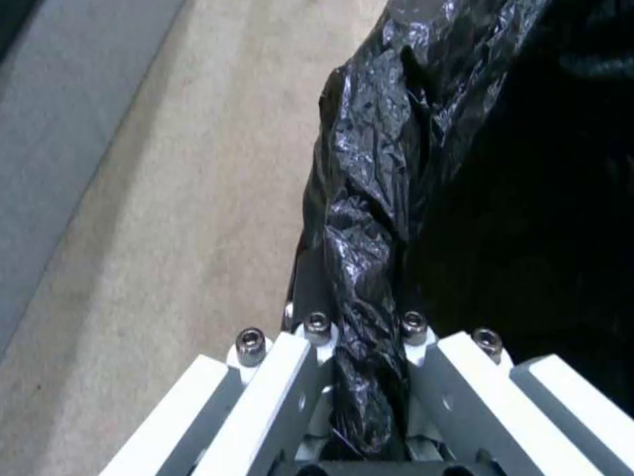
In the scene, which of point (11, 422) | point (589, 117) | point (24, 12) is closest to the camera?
point (589, 117)

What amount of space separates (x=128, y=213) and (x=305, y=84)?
1.050ft

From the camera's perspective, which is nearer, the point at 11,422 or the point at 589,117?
the point at 589,117

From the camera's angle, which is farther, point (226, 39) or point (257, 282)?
point (226, 39)

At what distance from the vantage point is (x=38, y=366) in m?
0.428

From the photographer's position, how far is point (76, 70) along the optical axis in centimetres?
44.8

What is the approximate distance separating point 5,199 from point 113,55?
21.5cm

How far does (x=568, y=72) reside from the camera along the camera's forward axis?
159mm

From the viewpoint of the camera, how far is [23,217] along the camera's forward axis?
1.381 feet

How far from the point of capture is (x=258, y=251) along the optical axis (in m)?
0.471

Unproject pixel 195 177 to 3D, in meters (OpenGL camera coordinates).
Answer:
(-0.188, 0.070, -0.519)

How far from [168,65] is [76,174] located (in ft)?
0.709

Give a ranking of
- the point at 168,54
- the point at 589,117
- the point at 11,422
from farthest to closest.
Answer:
the point at 168,54, the point at 11,422, the point at 589,117

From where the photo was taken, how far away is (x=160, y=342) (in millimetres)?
434

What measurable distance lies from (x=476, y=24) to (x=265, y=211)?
0.398 m

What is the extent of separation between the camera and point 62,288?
1.523 feet

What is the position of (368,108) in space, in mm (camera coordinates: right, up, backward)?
(17, 32, -112)

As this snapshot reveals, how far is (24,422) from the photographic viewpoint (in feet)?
1.333

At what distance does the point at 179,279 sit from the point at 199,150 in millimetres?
165

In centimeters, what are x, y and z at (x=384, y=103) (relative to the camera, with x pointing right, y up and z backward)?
(2.2, 3.3, -11.2)

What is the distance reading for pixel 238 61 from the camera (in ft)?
1.959

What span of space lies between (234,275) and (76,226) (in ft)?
0.837

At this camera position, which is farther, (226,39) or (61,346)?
(226,39)
